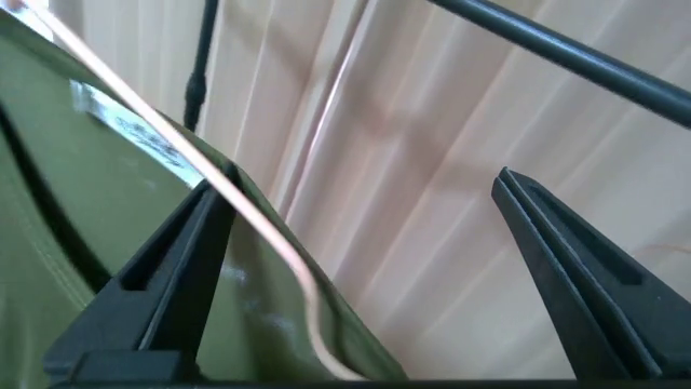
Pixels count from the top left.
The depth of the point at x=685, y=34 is 39.0cm.
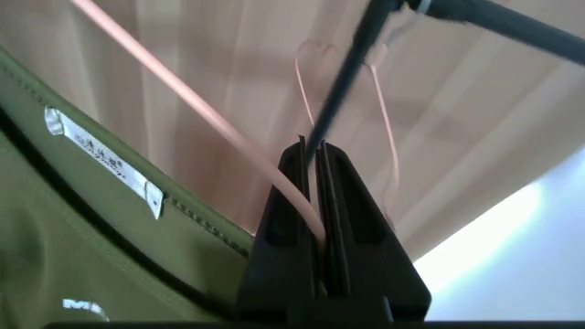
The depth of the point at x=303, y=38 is 52.1cm.
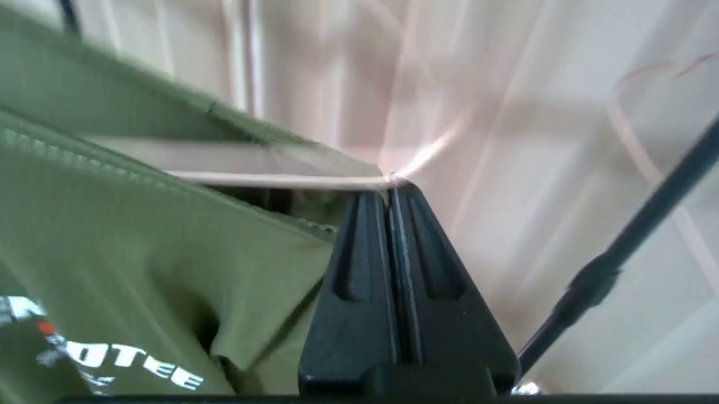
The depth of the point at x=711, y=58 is 44.3cm.
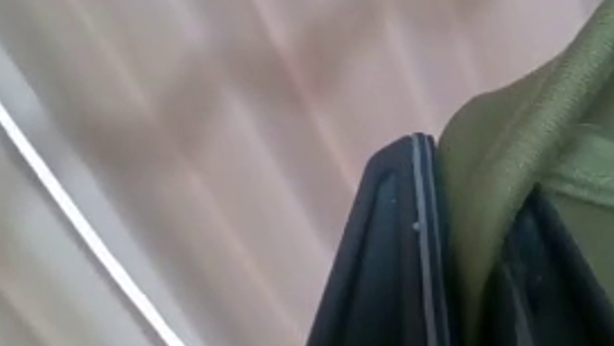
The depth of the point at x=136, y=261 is 74.5cm.
